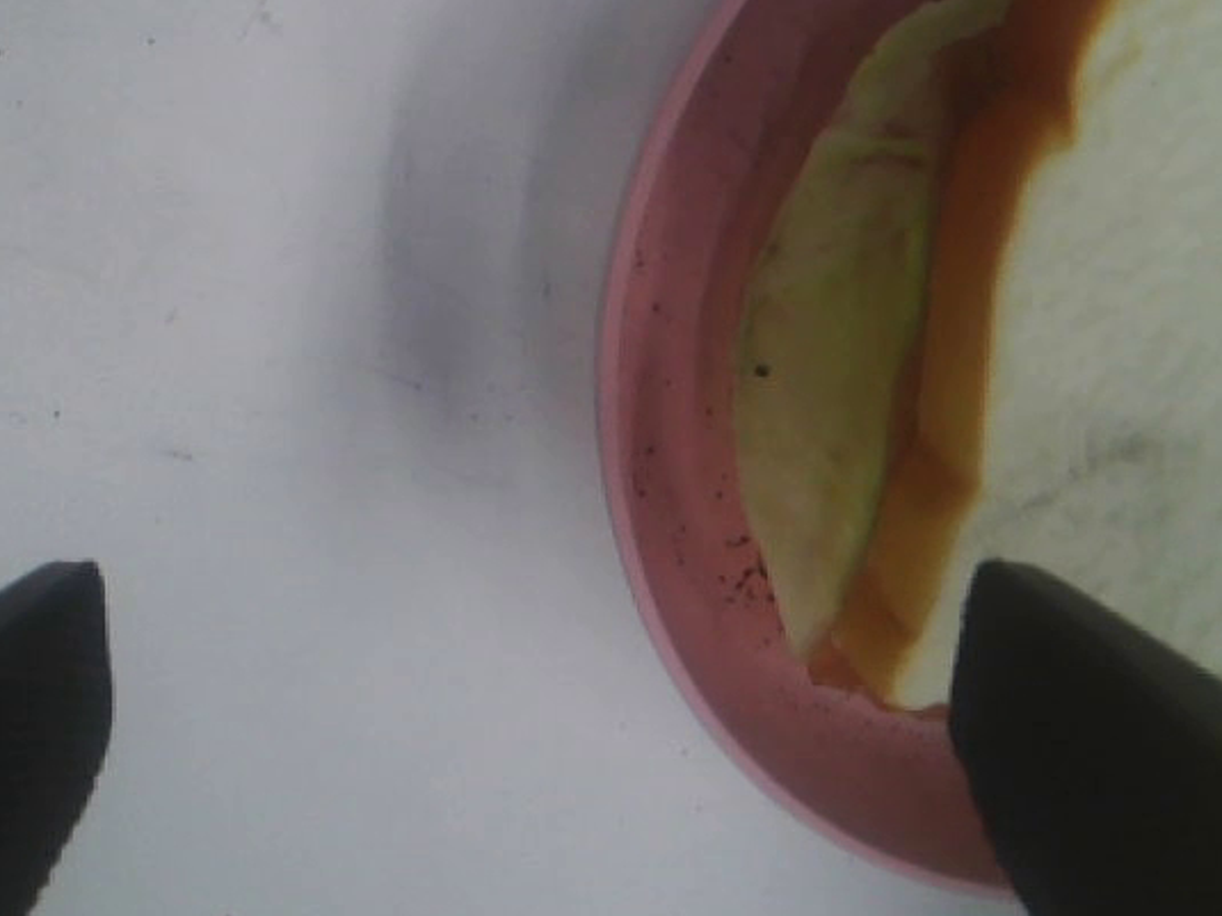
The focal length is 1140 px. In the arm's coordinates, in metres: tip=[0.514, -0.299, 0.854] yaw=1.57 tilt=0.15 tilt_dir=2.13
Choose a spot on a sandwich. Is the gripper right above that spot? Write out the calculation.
Sandwich: at (1090, 302)
Where the gripper would land: (455, 351)
Error right in the picture ~ 0.095 m
Error up in the picture ~ 0.021 m
Picture right, in the arm's axes = (cos(yaw), sin(yaw)) = (cos(1.57), sin(1.57)) = (0.001, 1.000)
Picture up, in the arm's axes = (-sin(yaw), cos(yaw)) = (-1.000, 0.001)
Move = error right * picture right + error up * picture up = 0.095 * (0.001, 1.000) + 0.021 * (-1.000, 0.001) = (-0.021, 0.095) m
Goal = tip + move = (0.514, -0.299) + (-0.021, 0.095) = (0.493, -0.204) m
Distance to move = sqrt((-0.021)**2 + 0.095**2) = 0.097 m
Lined up (within 0.02 m)? 0.097 >= 0.02, so no
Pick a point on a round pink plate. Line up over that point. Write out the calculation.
Round pink plate: at (663, 416)
Where the gripper would land: (455, 351)
Error right in the picture ~ 0.038 m
Error up in the picture ~ -0.010 m
Picture right, in the arm's axes = (cos(yaw), sin(yaw)) = (cos(1.57), sin(1.57)) = (0.001, 1.000)
Picture up, in the arm's axes = (-sin(yaw), cos(yaw)) = (-1.000, 0.001)
Move = error right * picture right + error up * picture up = 0.038 * (0.001, 1.000) + (-0.010) * (-1.000, 0.001) = (0.010, 0.038) m
Goal = tip + move = (0.514, -0.299) + (0.010, 0.038) = (0.524, -0.261) m
Distance to move = sqrt(0.010**2 + 0.038**2) = 0.039 m
Lined up already (within 0.02 m)? 0.039 >= 0.02, so no
